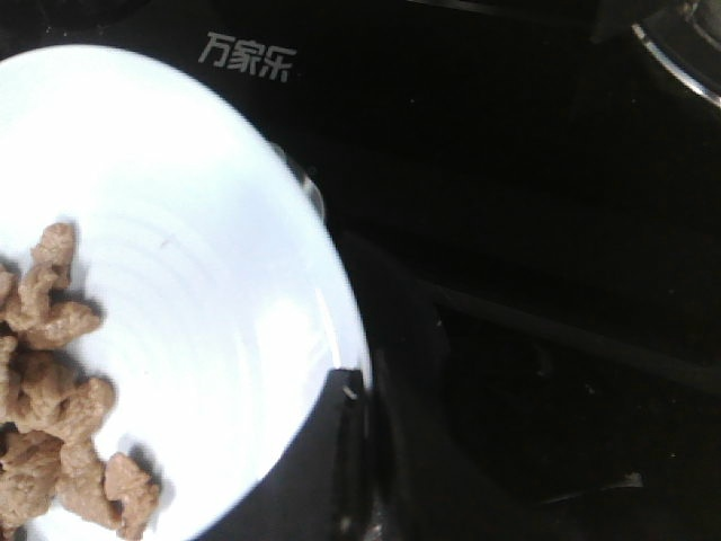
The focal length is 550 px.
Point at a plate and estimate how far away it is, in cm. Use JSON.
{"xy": [208, 264], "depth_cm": 14.6}
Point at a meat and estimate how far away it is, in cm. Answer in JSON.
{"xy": [128, 485], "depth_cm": 14.9}
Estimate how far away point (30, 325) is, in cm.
15.5
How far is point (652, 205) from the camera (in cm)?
19.4
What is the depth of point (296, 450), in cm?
8.2
